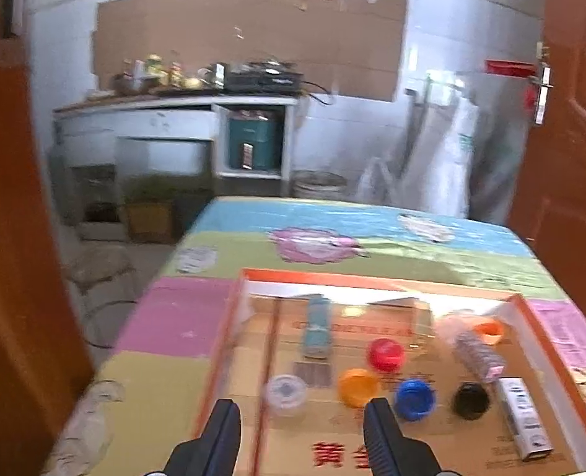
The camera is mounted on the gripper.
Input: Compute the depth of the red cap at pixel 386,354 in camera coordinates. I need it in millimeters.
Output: 287 millimeters
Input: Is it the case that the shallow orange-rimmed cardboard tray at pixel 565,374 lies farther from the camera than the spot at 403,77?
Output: nope
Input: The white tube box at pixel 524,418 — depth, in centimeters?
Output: 22.9 centimeters
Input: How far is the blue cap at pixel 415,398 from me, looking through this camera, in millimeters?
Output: 246 millimeters
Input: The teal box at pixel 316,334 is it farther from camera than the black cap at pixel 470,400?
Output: yep
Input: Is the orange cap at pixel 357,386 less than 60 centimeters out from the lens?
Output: yep
